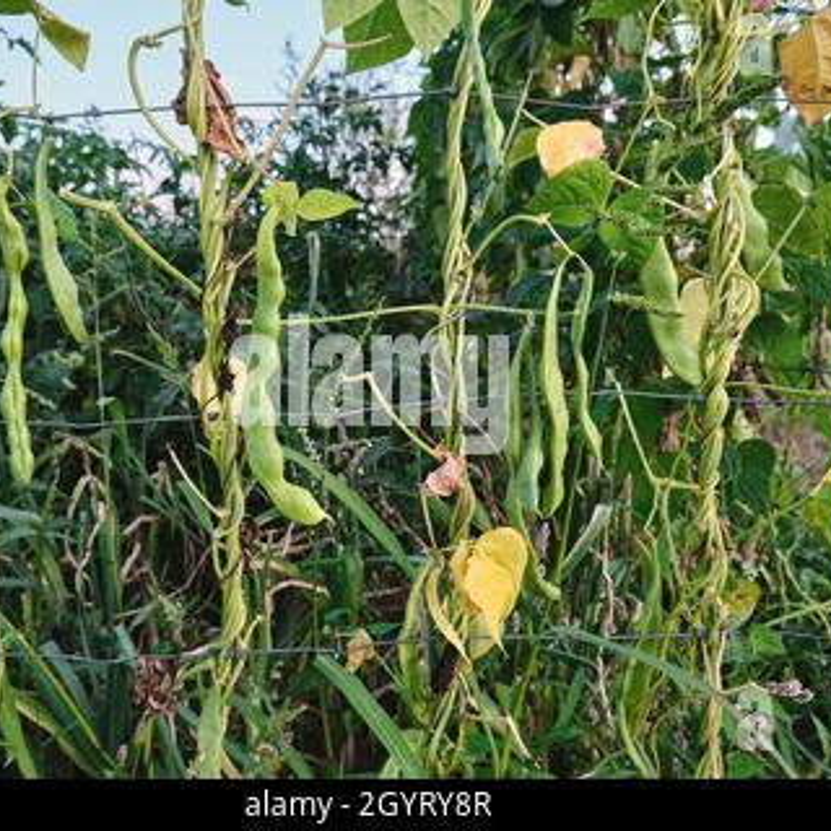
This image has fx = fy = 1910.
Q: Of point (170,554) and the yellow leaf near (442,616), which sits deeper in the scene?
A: point (170,554)
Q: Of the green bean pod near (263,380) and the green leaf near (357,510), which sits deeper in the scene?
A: the green leaf
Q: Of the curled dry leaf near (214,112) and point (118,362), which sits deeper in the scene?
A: point (118,362)
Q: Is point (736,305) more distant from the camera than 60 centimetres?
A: yep
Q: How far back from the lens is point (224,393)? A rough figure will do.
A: 93 centimetres
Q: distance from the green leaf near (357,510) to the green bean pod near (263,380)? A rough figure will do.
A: 26 centimetres
